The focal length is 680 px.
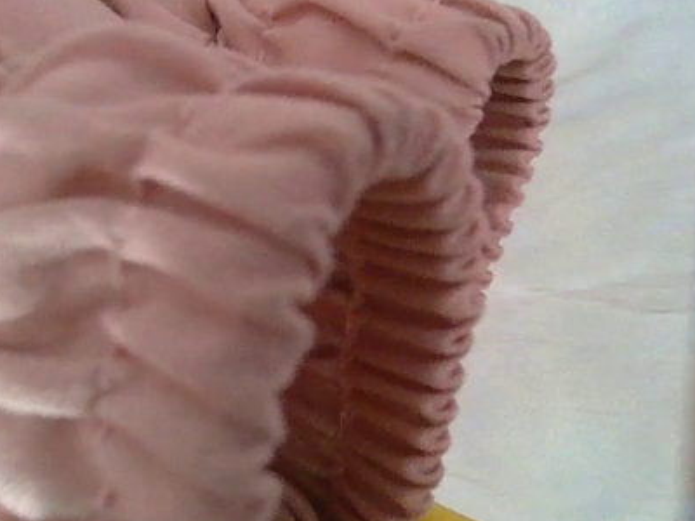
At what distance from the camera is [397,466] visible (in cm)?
8.0

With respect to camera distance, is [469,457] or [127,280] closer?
[127,280]

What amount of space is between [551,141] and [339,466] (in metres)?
0.212

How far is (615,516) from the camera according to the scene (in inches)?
12.41

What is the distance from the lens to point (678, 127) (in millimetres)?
286

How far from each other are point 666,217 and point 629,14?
0.084 m

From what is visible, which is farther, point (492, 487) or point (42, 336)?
point (492, 487)

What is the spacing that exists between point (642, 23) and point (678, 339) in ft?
0.447

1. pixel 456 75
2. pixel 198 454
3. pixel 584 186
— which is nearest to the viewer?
pixel 198 454

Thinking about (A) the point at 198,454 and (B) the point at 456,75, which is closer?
(A) the point at 198,454

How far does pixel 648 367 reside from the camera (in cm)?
30.5

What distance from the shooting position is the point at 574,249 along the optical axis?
0.280 metres

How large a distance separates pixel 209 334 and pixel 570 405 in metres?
0.267

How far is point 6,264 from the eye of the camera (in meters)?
0.059

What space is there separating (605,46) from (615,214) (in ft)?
0.219

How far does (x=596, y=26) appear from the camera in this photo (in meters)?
0.264

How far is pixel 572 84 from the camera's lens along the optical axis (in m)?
0.266

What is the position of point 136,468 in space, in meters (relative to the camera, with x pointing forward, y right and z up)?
(0.055, -0.017, -0.017)

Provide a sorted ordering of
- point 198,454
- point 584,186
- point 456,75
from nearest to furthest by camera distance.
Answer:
point 198,454
point 456,75
point 584,186

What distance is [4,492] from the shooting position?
0.187 feet

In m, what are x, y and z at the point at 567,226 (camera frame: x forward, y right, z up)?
(0.277, 0.087, 0.013)

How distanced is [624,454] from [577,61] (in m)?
0.173

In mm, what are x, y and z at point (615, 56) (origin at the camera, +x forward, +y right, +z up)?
(269, 104, 79)
